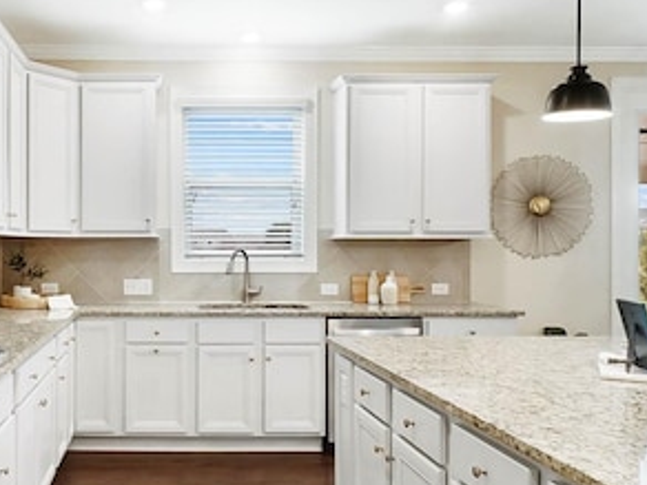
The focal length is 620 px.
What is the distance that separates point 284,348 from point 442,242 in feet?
5.21

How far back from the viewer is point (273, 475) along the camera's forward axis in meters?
3.57

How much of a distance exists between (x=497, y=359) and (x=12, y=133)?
2.75 m

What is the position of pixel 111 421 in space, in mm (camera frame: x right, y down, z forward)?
(-1316, 1121, 3667)

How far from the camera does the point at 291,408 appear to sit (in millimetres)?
3934

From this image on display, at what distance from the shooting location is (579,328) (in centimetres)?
510

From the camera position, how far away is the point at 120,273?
429 centimetres

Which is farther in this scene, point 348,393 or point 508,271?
point 508,271

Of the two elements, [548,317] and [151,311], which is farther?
[548,317]

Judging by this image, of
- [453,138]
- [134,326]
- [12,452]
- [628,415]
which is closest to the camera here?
[628,415]

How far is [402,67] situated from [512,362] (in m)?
3.08

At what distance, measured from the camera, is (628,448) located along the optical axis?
1331mm

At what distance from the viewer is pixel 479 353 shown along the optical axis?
241 centimetres

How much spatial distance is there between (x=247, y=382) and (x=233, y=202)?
1.35 m

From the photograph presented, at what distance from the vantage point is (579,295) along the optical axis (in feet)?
16.7

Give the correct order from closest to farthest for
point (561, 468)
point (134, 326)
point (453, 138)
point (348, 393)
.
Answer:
point (561, 468), point (348, 393), point (134, 326), point (453, 138)

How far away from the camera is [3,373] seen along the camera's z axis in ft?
5.92

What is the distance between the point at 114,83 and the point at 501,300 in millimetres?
3192

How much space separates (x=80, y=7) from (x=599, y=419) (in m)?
3.35

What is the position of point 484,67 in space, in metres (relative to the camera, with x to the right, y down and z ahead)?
(1.10, -1.28, 4.95)

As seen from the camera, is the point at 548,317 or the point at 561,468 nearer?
the point at 561,468

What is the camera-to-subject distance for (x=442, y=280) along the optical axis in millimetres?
4888

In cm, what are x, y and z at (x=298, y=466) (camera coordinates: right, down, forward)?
(-18, 133, 376)
